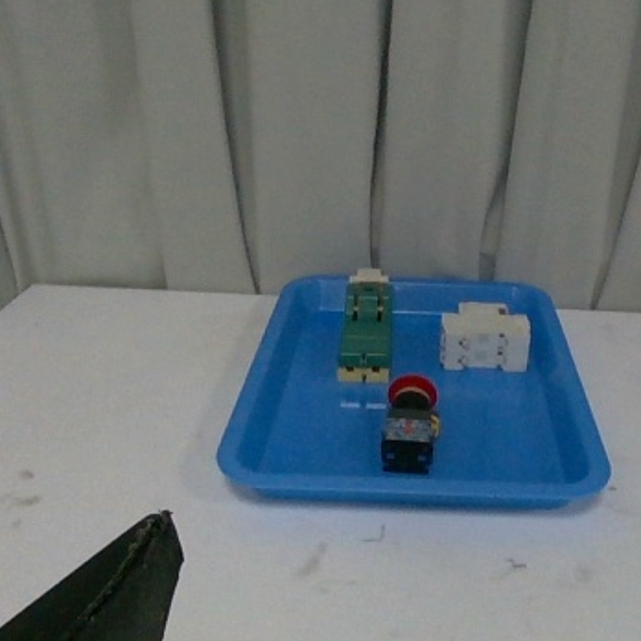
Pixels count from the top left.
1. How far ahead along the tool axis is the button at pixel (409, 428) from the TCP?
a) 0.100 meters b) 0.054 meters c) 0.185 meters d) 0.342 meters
d
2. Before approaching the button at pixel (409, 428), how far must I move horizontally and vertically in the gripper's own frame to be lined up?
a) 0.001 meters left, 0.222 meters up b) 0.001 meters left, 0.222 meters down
b
